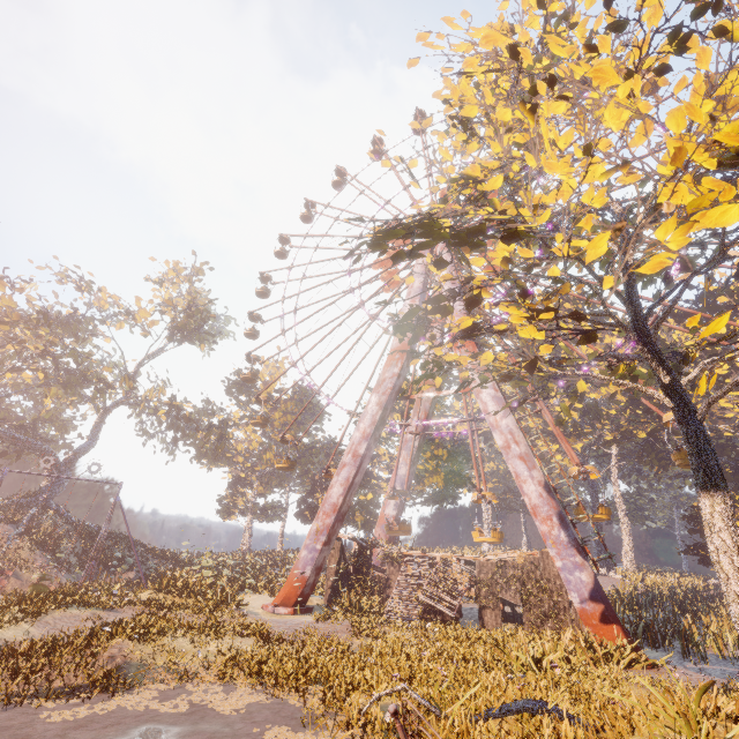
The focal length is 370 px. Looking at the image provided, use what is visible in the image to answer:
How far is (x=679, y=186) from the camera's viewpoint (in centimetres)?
632

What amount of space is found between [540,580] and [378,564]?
12477 mm

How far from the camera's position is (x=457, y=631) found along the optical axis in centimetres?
1523

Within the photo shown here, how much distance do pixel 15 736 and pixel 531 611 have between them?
17.7m

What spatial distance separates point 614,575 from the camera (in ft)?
141

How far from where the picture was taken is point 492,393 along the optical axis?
66.6 feet

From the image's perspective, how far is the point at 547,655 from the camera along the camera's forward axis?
1053 cm

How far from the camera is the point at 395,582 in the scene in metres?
20.2

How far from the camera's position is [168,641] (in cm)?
1111

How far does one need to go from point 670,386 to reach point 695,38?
765cm

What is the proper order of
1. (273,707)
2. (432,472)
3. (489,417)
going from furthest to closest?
(432,472) → (489,417) → (273,707)

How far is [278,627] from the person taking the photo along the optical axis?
15.6 metres

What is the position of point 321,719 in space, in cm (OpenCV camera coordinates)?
(-105, 767, 809)

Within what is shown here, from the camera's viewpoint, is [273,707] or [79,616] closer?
[273,707]

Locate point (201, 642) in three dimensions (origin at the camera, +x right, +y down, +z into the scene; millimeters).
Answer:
(-5378, 8742, 11828)

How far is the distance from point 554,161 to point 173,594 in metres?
24.6

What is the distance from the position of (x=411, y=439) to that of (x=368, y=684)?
64.1ft

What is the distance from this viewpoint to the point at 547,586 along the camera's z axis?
17109 mm

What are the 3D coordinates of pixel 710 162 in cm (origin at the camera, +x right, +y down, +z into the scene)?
(539, -328, 584)

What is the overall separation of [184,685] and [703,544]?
3779cm

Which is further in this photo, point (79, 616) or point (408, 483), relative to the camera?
point (408, 483)

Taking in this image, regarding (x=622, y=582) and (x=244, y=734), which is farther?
(x=622, y=582)

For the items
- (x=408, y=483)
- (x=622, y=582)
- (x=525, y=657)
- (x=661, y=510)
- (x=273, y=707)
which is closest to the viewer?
(x=273, y=707)
